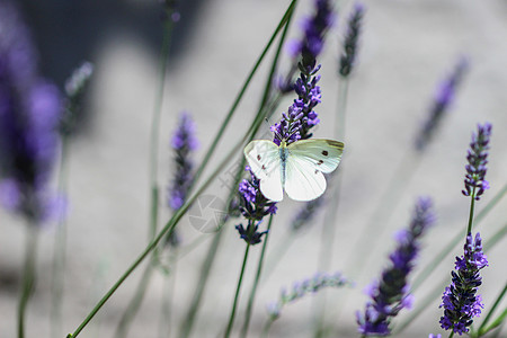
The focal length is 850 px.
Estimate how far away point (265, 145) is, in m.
0.363
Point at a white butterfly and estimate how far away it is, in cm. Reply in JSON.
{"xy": [293, 167], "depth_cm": 38.6}
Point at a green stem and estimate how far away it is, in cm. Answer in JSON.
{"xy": [156, 124], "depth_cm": 53.4}
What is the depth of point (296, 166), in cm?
38.5
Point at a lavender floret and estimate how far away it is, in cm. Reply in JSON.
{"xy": [181, 167], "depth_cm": 51.3}
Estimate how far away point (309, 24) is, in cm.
48.7
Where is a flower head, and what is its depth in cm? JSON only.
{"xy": [464, 288], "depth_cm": 37.6}
